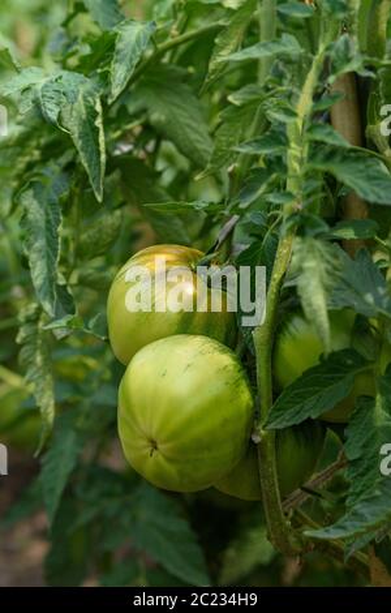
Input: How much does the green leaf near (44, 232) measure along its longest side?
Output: about 10.0 cm
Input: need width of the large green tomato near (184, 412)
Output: about 7.6 cm
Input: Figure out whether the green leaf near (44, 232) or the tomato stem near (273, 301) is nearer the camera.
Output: the tomato stem
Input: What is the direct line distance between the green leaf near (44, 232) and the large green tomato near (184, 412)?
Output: about 22.4 cm
